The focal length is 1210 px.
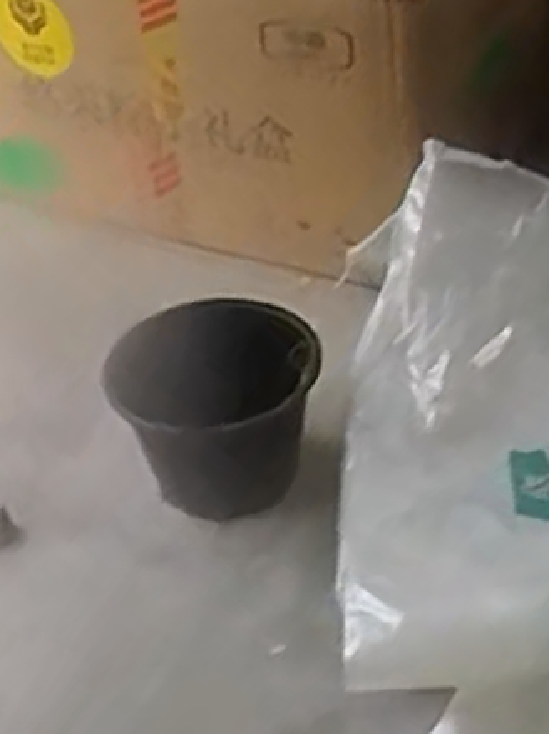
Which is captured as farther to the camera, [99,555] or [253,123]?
[253,123]

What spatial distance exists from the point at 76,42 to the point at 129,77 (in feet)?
0.216

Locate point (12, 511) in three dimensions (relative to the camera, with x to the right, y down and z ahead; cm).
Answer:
(-21.1, 11.6, 97.8)

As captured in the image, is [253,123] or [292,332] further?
[253,123]

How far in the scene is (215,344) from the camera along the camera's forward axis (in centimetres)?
96.2

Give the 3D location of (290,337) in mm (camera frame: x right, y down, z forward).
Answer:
(13, -23, 964)

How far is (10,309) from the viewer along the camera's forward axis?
1.244 metres

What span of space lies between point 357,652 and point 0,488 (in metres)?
0.398

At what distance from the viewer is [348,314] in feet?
3.936

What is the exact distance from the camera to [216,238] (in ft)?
4.127

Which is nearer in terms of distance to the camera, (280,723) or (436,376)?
(280,723)

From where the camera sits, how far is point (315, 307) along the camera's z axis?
1.217 meters

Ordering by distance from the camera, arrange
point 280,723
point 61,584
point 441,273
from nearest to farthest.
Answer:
point 280,723 → point 61,584 → point 441,273

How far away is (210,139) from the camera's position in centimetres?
119.1

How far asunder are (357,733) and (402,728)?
0.097ft

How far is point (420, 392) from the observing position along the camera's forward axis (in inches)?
38.42

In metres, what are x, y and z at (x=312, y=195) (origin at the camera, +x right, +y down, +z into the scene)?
(0.036, -0.164, 1.157)

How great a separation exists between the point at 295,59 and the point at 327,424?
342mm

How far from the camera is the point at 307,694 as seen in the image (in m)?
0.817

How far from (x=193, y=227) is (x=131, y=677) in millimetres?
547

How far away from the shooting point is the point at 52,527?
3.176 feet

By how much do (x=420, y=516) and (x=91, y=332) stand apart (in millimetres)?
459

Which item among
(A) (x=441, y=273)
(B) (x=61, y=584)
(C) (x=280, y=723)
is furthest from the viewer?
(A) (x=441, y=273)
